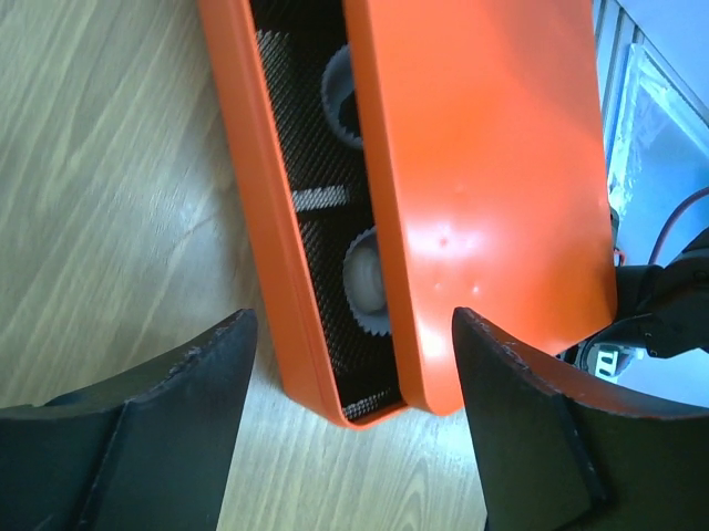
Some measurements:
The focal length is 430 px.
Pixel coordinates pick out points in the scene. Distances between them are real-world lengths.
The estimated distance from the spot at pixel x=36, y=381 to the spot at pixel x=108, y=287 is 4.7 centimetres.
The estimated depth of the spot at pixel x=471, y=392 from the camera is 12.7 centimetres.
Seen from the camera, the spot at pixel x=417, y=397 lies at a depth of 19.0 centimetres.
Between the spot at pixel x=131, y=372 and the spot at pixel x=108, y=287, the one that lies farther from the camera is the spot at pixel x=108, y=287.
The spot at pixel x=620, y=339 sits 30.7 centimetres from the camera.
